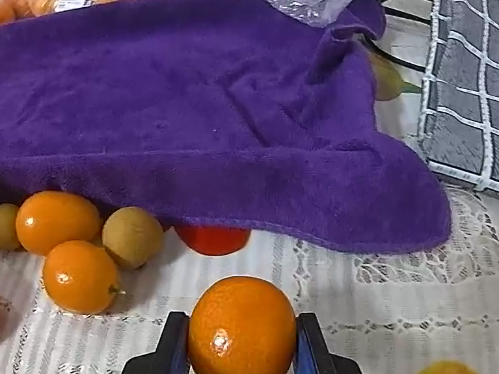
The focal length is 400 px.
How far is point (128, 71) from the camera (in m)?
0.28
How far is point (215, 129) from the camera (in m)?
0.22
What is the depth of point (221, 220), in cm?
18.5
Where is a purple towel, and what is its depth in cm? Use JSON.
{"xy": [209, 110], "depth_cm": 23.5}
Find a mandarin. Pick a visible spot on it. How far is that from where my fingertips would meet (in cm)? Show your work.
Where the fingertips would meet: at (244, 333), depth ≈ 12.9 cm
Mandarin: at (242, 321), depth ≈ 10.1 cm
Ahead = object depth − fingertip depth = 10.1 − 12.9 = -2.8 cm
Right of the fingertips ≈ -0.1 cm
Down from the fingertips ≈ -1.1 cm
Total distance = √(ahead² + right² + down²) = √((-2.8)² + (-0.1)² + (-1.1)²) = 3.0 cm
